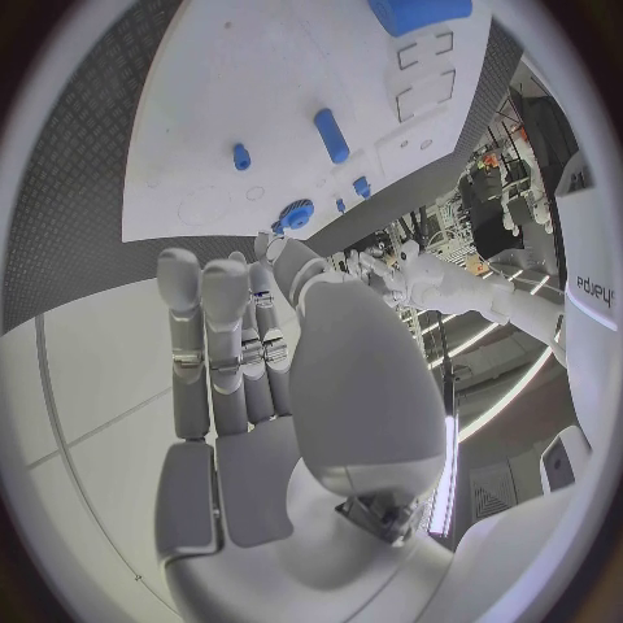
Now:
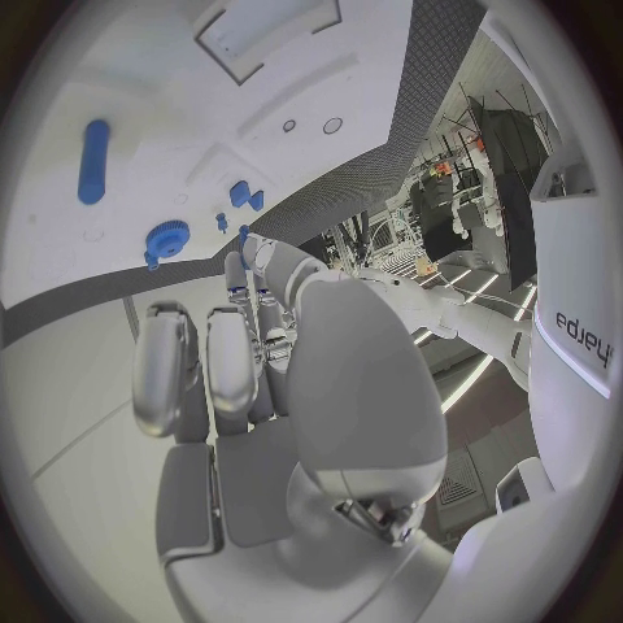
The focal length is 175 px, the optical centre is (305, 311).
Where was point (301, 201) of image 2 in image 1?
[386, 196]
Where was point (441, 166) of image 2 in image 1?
[489, 159]
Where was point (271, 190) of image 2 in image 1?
[377, 184]
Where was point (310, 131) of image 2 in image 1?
[413, 147]
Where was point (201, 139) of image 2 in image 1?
[356, 144]
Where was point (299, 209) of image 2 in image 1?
[381, 203]
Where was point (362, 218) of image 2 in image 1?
[421, 212]
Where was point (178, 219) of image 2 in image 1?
[308, 199]
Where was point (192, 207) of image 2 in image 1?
[324, 190]
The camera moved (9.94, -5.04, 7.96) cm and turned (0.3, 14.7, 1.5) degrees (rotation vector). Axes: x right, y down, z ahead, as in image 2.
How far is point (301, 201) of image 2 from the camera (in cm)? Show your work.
Same point in image 1: (386, 196)
Lens distortion: too large to triangulate
Depth by eye ≈ 32.5 cm
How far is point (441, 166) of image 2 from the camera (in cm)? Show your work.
Same point in image 1: (489, 159)
Lens distortion: too large to triangulate
Depth by eye ≈ 100.3 cm
